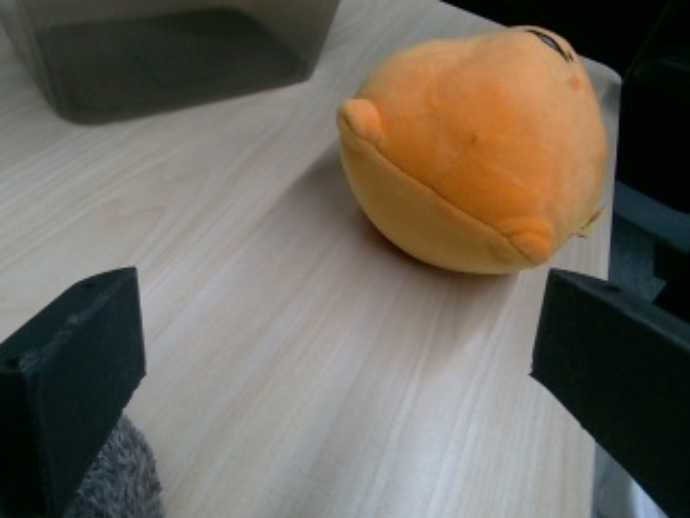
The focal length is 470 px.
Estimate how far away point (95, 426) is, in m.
0.079
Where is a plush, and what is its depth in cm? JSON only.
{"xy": [473, 132], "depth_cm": 19.2}
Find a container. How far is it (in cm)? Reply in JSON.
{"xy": [128, 59], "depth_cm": 27.5}
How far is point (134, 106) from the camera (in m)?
0.293
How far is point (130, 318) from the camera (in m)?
0.093
